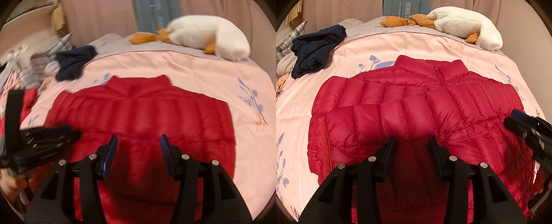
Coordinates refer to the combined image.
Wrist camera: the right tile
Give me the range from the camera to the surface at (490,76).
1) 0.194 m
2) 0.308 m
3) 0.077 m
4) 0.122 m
2) 0.308 m
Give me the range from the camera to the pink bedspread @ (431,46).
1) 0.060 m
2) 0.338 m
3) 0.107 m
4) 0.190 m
2) 0.338 m
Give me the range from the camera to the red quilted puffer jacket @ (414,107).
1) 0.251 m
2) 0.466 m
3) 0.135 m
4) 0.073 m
3) 0.135 m
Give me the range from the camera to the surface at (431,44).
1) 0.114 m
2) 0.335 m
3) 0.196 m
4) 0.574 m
2) 0.335 m
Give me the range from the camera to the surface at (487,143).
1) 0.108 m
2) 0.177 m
1) 0.108 m
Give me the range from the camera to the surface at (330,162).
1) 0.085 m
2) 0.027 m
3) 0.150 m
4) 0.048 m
1) 0.085 m
